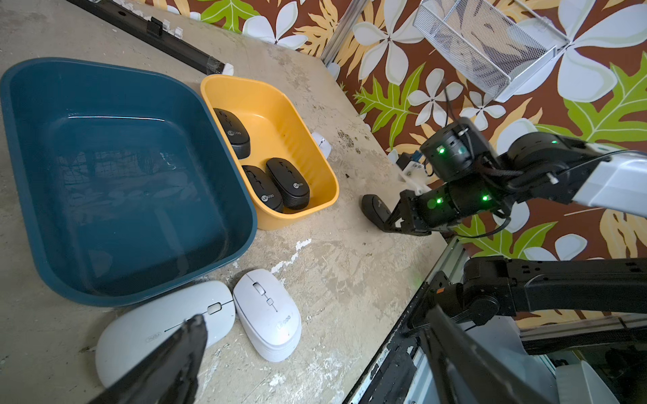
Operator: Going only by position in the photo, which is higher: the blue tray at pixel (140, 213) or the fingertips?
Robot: the blue tray at pixel (140, 213)
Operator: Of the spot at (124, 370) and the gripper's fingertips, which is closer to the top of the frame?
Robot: the gripper's fingertips
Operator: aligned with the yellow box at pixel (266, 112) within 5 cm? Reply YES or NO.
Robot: NO
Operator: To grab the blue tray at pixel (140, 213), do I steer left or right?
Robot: left
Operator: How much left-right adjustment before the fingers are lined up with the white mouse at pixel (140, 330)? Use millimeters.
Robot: left 150
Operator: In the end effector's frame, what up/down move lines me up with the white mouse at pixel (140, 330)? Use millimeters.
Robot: down 88
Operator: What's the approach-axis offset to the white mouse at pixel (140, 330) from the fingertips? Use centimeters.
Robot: 5.8
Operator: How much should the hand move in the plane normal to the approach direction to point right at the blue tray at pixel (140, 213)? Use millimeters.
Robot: left 201, then down 40
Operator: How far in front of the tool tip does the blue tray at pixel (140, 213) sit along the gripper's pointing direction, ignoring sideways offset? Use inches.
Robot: 6.1
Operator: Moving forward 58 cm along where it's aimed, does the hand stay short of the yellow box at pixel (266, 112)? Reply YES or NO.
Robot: NO
